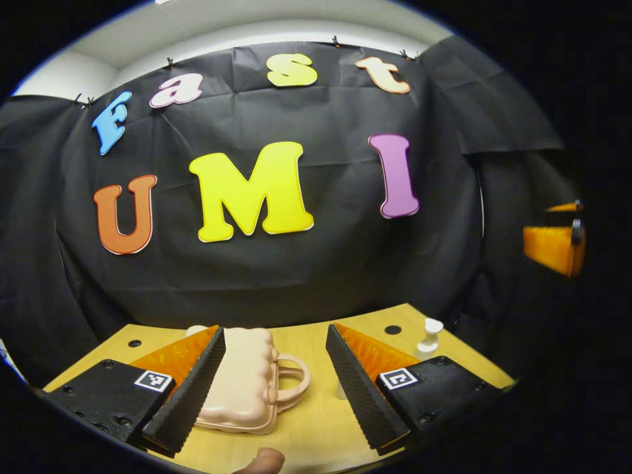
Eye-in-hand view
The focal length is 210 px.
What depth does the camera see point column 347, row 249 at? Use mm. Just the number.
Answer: 589
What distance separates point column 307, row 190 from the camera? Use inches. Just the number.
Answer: 21.8
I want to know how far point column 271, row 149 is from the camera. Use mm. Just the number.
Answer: 528
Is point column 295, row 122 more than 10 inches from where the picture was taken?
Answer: Yes
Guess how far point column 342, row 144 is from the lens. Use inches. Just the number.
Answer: 22.1
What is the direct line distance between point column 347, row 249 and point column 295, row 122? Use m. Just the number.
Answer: 0.452
